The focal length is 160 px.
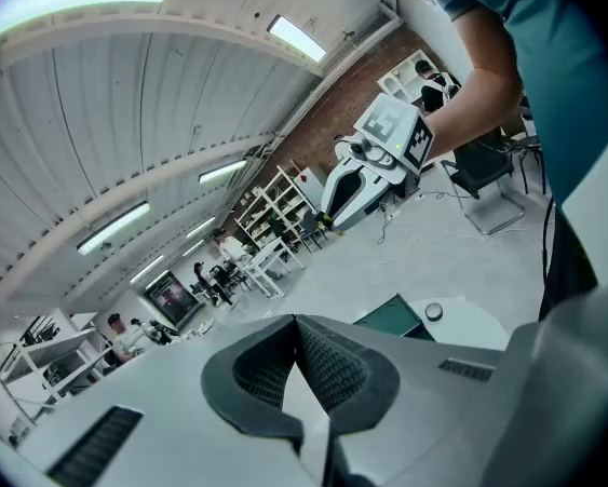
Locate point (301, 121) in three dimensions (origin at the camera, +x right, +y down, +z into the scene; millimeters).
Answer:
(-31, -4221, 4805)

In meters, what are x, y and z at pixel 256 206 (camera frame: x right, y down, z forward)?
(-2.102, -1.629, 6.918)

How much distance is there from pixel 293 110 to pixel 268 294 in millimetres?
6026

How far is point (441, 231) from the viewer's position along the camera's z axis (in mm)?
2202

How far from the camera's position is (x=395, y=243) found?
2872mm

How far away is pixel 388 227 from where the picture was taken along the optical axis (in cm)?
345.7

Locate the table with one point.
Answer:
(482, 324)

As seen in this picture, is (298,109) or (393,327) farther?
(298,109)

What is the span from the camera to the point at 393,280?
226.0cm

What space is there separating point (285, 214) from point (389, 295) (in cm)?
517.6

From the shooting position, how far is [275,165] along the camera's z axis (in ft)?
20.601

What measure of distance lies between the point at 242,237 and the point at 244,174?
324.8 cm

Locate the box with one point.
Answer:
[395, 318]

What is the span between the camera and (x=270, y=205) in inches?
256.30

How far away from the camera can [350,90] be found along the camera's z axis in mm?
3645

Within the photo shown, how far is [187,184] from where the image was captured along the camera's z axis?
417.7 centimetres

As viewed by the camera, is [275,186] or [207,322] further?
[275,186]

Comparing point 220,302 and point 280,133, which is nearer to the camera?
point 280,133

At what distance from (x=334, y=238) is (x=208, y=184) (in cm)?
494.7
